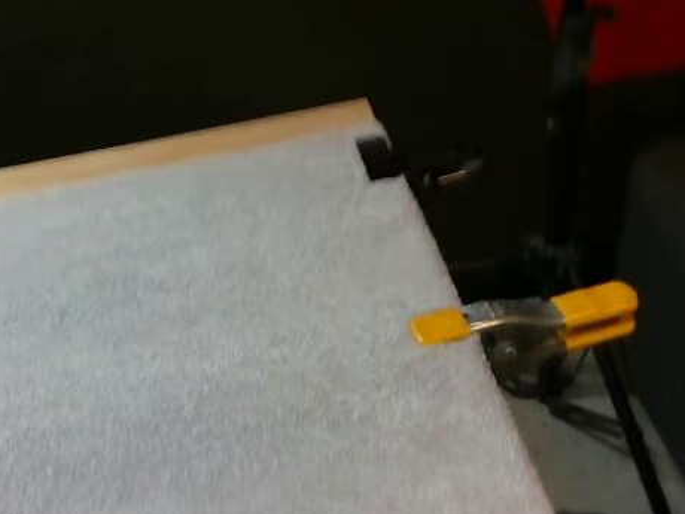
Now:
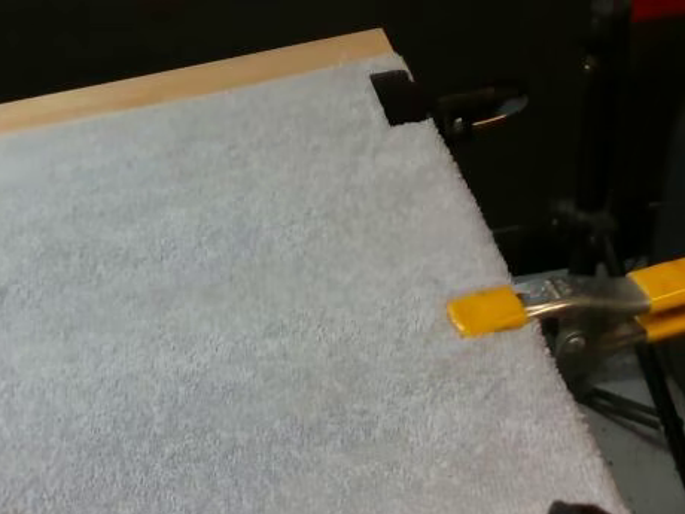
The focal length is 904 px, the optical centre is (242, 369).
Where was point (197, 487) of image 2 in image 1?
[218, 457]
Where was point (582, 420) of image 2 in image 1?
[507, 407]
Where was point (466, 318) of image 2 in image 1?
[424, 331]
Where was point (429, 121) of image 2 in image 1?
[402, 177]
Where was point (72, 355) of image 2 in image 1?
[119, 361]
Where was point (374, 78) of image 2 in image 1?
[358, 142]
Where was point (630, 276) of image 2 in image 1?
[552, 300]
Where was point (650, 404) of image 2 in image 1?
[614, 417]
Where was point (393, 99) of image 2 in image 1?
[373, 159]
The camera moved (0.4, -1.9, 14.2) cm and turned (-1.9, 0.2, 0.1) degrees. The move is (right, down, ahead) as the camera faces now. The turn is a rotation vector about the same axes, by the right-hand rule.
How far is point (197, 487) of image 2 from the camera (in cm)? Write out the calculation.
In image 1: (218, 457)
Lens distortion: small
Without the rotation = (218, 457) rotated by (1.9, -0.2, -0.1) degrees = (215, 427)
Shift in y = 427 − 487 = -60 px
Pixels from centre = 427 − 369 = 58 px
Depth = (focal length × move down − pixels from centre × move ahead) / shift = (904 × (-1.9) − 58 × 14.2) / (-60) = (-1717.6 − 823.6) / (-60) = -2541.2 / (-60) = 42.4 cm
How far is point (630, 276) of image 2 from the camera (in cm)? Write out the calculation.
In image 1: (552, 300)
Lens distortion: small
Without the rotation = (552, 300) rotated by (1.9, -0.2, -0.1) degrees = (549, 269)
Shift in x = 549 − 630 = -81 px
Pixels from centre = 549 − 242 = 307 px
Depth = (focal length × move right − pixels from centre × move ahead) / shift = (904 × 0.4 − 307 × 14.2) / (-81) = (361.6 − 4359.4) / (-81) = -3997.8 / (-81) = 49.4 cm
